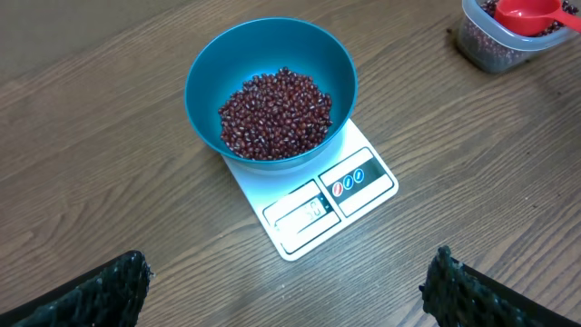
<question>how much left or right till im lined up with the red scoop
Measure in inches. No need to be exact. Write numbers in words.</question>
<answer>Right eleven inches</answer>
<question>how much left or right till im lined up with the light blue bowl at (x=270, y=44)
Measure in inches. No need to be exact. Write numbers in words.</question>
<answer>Left one inch</answer>
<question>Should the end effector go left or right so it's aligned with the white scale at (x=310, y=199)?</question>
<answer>Right</answer>
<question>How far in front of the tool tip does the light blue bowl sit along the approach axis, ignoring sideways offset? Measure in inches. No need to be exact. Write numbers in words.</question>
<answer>Twelve inches</answer>
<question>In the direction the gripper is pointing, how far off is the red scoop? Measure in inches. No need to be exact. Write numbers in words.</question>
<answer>Twelve inches</answer>
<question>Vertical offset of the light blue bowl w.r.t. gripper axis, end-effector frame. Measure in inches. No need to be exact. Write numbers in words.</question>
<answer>Up two inches</answer>
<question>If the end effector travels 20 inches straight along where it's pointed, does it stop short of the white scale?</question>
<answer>No</answer>
